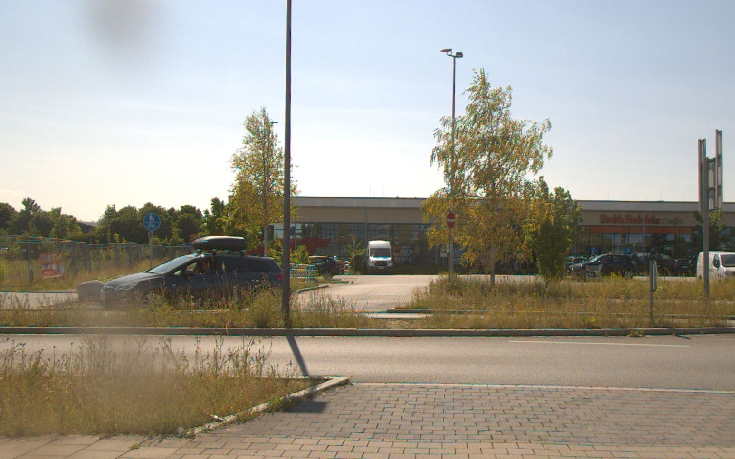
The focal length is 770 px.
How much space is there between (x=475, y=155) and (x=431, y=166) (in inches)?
70.7

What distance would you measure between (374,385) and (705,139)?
1646cm

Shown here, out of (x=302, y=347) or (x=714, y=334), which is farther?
(x=714, y=334)

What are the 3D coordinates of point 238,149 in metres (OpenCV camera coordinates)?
(-5.08, -3.01, 30.42)

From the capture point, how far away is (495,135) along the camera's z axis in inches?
1107

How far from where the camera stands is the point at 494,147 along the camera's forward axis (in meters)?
28.1

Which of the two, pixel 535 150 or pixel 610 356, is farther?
pixel 535 150

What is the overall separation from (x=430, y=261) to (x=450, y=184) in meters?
45.2

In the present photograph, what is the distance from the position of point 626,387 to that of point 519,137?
2067 cm

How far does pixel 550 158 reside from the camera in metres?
28.9

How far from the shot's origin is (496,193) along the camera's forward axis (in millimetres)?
27039

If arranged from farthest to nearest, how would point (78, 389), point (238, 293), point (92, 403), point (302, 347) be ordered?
1. point (238, 293)
2. point (302, 347)
3. point (78, 389)
4. point (92, 403)

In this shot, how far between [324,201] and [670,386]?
2409 inches

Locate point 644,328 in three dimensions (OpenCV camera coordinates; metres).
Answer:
(5.22, 1.78, 14.27)

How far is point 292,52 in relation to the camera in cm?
1545

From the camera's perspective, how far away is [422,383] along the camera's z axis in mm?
9372

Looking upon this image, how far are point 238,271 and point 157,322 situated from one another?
2.06m

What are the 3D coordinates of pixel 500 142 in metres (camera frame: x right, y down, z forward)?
(4.88, -3.03, 27.93)

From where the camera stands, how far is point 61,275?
31.6 metres

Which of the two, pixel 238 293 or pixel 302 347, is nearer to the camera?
pixel 302 347

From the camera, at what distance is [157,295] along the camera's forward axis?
58.2 ft

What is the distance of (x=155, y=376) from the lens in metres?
7.95

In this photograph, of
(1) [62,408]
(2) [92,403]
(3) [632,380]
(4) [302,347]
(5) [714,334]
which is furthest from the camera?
(5) [714,334]
